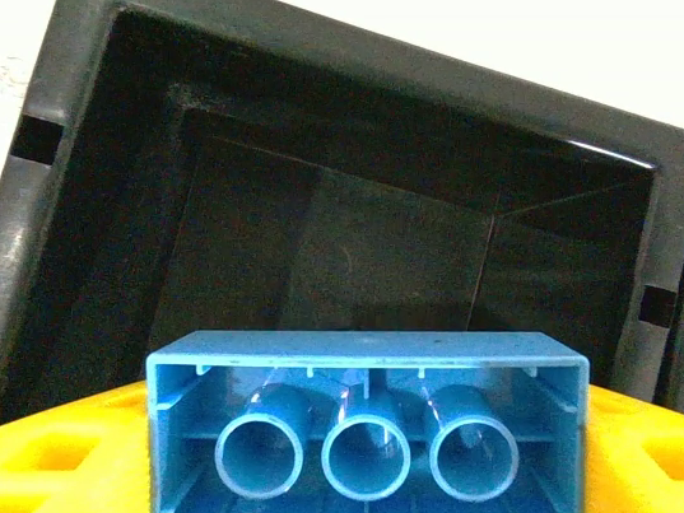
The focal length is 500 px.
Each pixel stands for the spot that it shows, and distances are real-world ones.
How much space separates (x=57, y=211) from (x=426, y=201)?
0.358 ft

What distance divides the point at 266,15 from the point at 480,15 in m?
0.113

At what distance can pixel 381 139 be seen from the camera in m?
0.116

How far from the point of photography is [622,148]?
3.57 inches

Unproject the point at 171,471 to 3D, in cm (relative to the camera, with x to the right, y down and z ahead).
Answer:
(-2.8, 3.5, 8.2)

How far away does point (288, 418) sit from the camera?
76mm

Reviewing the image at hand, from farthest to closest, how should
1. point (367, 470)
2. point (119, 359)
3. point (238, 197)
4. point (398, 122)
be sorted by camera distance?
point (238, 197) → point (119, 359) → point (398, 122) → point (367, 470)

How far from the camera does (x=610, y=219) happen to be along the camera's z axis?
0.101 m

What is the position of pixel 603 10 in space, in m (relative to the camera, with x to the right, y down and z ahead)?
(0.095, -0.089, 0.175)

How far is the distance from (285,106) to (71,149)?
4.5 centimetres

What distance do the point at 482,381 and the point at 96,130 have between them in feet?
0.268

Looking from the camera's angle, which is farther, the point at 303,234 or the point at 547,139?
the point at 303,234

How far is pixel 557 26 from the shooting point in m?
0.173

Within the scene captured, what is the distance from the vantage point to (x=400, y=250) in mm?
163

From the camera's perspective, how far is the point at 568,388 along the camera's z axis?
0.077 metres

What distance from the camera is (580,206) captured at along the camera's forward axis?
0.114m

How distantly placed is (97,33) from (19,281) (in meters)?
0.043

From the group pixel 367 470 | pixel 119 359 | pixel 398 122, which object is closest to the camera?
pixel 367 470

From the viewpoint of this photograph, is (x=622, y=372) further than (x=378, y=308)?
No

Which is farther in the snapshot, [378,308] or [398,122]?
[378,308]

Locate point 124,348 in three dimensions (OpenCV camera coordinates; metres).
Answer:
(-0.060, 0.025, 0.140)

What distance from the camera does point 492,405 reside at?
0.085 meters
